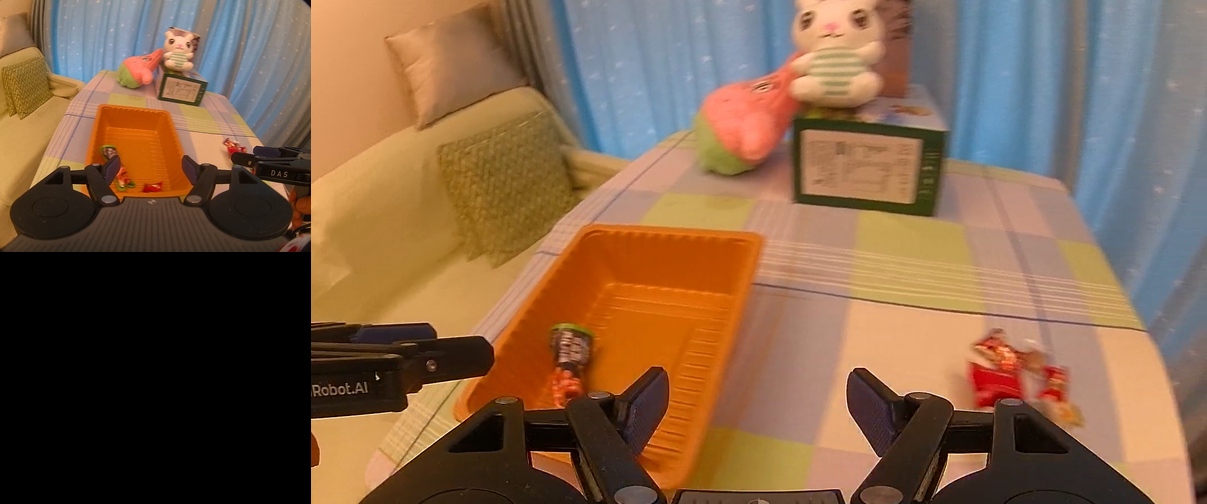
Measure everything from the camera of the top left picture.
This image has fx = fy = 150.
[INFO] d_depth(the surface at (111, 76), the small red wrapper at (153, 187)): 16 in
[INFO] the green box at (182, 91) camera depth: 24 in
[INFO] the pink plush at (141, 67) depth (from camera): 24 in
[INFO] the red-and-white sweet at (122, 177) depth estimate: 11 in
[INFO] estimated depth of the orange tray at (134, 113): 17 in
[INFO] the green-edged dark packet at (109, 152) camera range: 13 in
